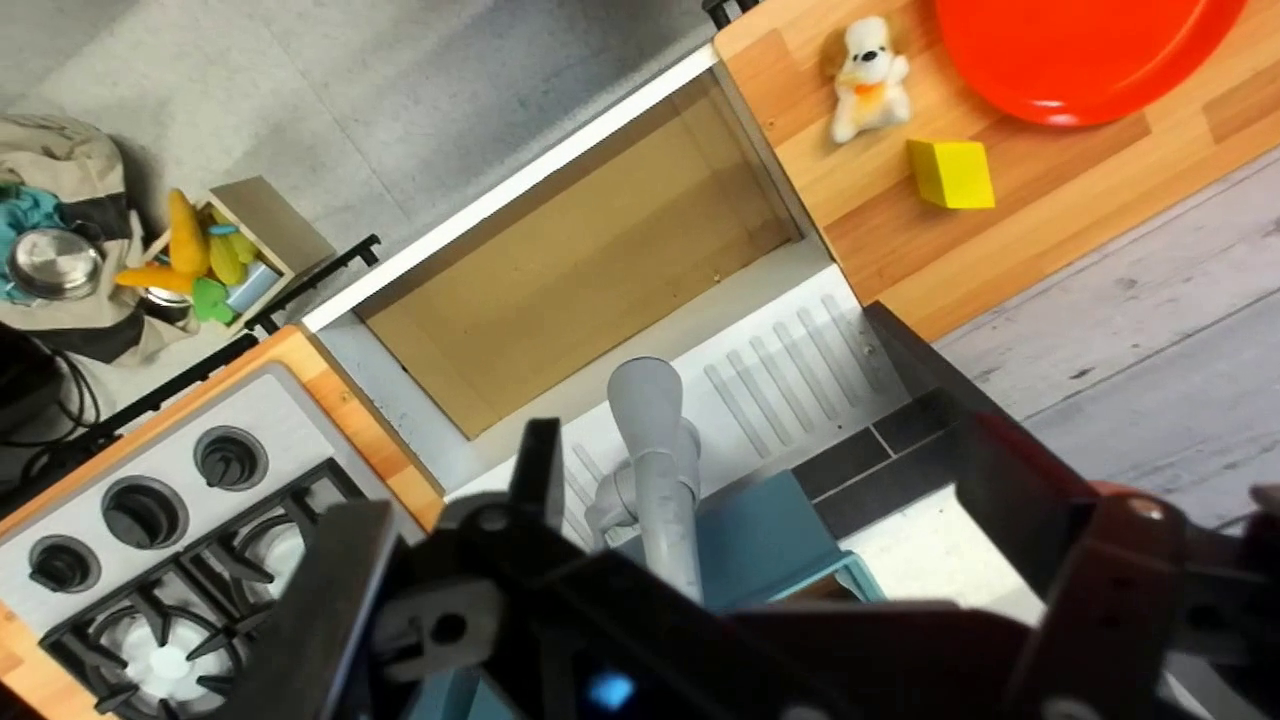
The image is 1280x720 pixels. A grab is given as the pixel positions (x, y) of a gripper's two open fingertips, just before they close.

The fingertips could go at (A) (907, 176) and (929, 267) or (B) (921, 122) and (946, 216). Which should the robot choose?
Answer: B

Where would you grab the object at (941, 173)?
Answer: [[930, 223], [956, 112]]

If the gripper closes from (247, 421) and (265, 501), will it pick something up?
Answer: No

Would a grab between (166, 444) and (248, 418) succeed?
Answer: No

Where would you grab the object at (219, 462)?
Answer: [[193, 472], [256, 456]]

